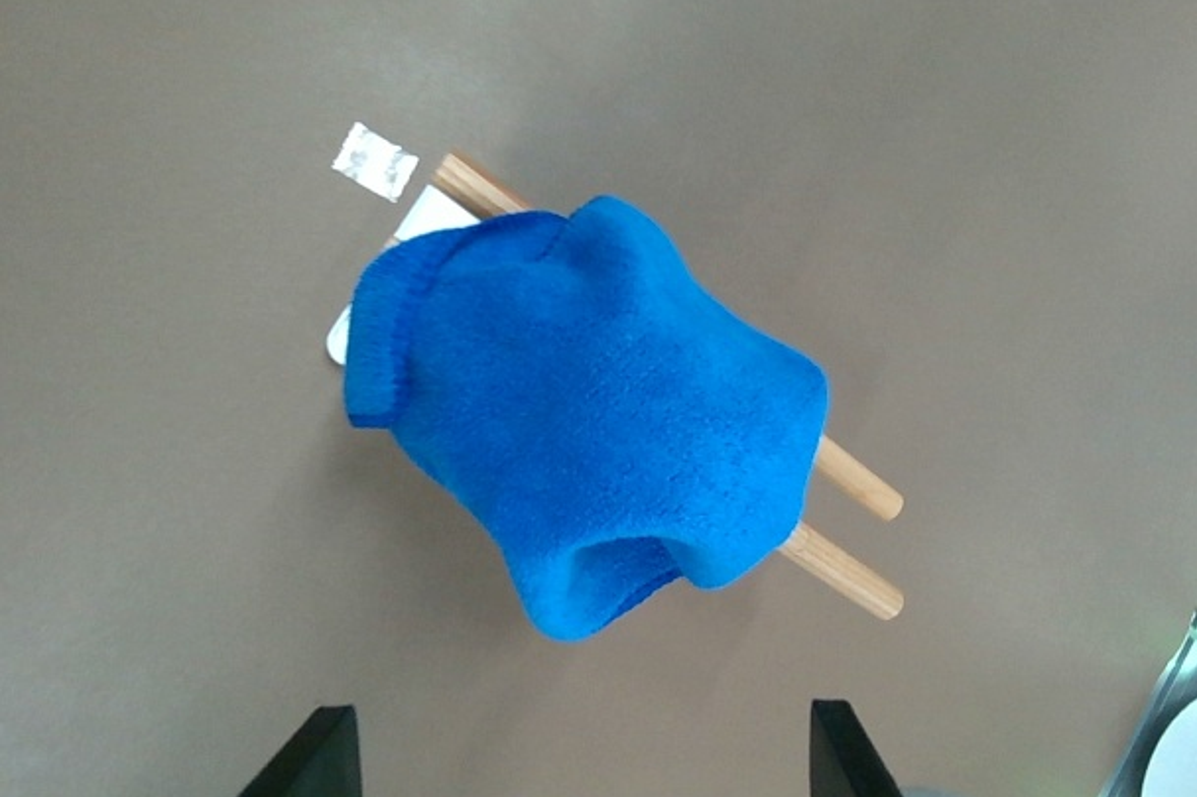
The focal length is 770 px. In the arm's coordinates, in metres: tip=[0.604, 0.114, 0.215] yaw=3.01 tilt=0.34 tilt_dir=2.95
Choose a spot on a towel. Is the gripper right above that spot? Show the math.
Towel: at (627, 435)
Where the gripper would land: (528, 621)
Error right in the picture: about 0.025 m
Error up in the picture: about 0.056 m
Picture right, in the arm's axes = (cos(yaw), sin(yaw)) = (cos(3.01), sin(3.01)) = (-0.991, 0.131)
Picture up, in the arm's axes = (-sin(yaw), cos(yaw)) = (-0.131, -0.991)
Move = error right * picture right + error up * picture up = 0.025 * (-0.991, 0.131) + 0.056 * (-0.131, -0.991) = (-0.032, -0.052) m
New position = tip + move = (0.604, 0.114) + (-0.032, -0.052) = (0.572, 0.062) m
Length of the move = sqrt((-0.032)^2 + (-0.052)^2) = 0.061 m
Lined up (within 0.02 m)? 0.061 >= 0.02, so no
